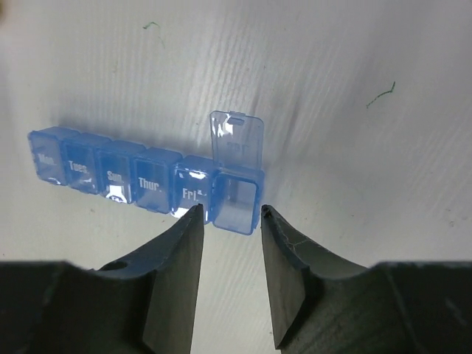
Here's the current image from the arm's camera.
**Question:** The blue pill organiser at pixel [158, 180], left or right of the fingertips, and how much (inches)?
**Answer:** For the blue pill organiser at pixel [158, 180]: 1.9 in to the left.

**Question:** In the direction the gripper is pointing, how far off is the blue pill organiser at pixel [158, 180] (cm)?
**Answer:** About 3.2 cm.

